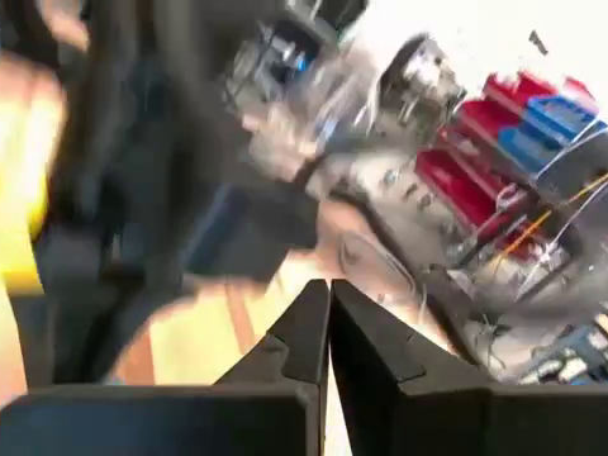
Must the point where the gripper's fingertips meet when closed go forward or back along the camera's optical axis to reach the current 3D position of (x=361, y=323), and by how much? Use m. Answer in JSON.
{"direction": "back", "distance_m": 0.032}

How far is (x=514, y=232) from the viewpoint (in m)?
2.21

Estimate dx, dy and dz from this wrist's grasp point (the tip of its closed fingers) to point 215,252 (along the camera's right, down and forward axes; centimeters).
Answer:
(-3.7, -1.0, 2.4)

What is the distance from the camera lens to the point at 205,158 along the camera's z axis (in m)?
0.13

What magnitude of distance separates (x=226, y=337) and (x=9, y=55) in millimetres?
346

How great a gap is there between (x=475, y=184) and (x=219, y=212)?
2669 mm

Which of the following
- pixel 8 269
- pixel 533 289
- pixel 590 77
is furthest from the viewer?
pixel 590 77

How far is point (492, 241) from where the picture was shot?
2.31 meters

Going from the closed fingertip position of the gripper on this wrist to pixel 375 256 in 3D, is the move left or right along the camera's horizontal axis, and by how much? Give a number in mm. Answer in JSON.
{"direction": "right", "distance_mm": 94}

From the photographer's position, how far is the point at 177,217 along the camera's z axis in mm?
137

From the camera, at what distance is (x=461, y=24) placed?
3139 millimetres

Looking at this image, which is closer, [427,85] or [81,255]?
[81,255]

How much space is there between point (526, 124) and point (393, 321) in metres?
2.83

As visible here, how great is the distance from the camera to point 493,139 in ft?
8.49

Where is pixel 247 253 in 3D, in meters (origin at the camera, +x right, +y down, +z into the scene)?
(-0.019, 0.009, 0.140)

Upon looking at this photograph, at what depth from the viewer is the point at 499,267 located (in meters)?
2.24

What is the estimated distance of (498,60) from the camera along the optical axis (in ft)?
10.02

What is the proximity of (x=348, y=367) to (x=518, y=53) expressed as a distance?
3.54 metres

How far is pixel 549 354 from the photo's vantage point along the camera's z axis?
6.172 ft

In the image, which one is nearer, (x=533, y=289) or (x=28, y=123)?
(x=28, y=123)

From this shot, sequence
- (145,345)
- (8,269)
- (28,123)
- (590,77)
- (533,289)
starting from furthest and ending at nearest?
(590,77) → (533,289) → (28,123) → (145,345) → (8,269)

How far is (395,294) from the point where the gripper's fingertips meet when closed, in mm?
451

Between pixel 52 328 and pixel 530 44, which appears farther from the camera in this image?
pixel 530 44

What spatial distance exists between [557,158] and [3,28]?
93.85 inches

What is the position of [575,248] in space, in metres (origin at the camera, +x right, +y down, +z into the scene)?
(1.277, 0.099, 1.948)

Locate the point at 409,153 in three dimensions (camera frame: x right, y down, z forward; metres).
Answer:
(0.775, -0.544, 3.043)

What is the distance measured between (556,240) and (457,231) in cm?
60.2
